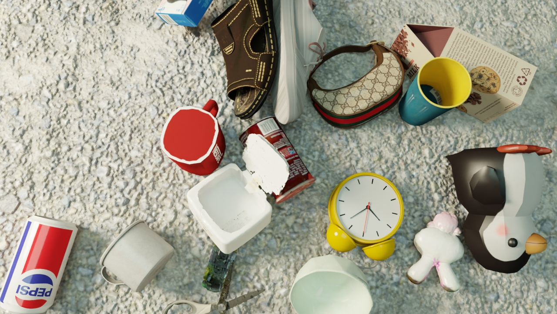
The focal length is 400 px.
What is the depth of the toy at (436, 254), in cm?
61.9
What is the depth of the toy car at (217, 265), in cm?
61.3
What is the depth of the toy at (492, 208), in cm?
60.3
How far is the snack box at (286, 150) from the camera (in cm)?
62.7
